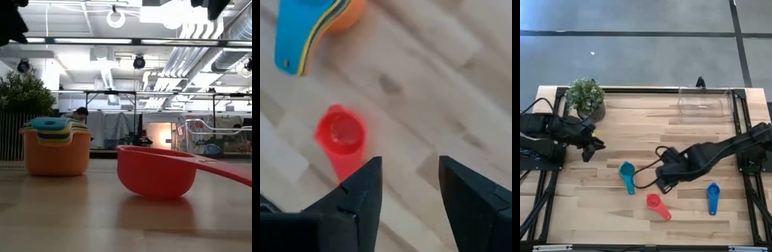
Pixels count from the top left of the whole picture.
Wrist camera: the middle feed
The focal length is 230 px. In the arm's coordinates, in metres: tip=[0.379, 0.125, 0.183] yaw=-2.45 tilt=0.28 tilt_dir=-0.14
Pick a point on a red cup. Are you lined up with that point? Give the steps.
Red cup: pixel (341, 131)
Going straight down, the gripper lands at: (428, 119)
Gap right in the picture ≈ -0.109 m
Gap up in the picture ≈ -0.015 m
Picture right, in the arm's axes = (cos(yaw), sin(yaw)) = (cos(-2.45), sin(-2.45)) = (-0.770, -0.638)
Picture up, in the arm's axes = (-sin(yaw), cos(yaw)) = (0.638, -0.770)
Move = gap right * picture right + gap up * picture up = -0.109 * (-0.770, -0.638) + (-0.015) * (0.638, -0.770) = (0.074, 0.081) m
New position = tip + move = (0.379, 0.125) + (0.074, 0.081) = (0.453, 0.206) m
Length of the move = sqrt(0.074^2 + 0.081^2) = 0.110 m
Lined up (within 0.02 m)? 0.110 >= 0.02, so no
